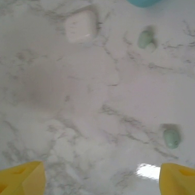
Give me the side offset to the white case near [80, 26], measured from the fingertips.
Roughly 0.032m to the left.

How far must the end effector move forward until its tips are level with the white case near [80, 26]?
Still 0.238m.

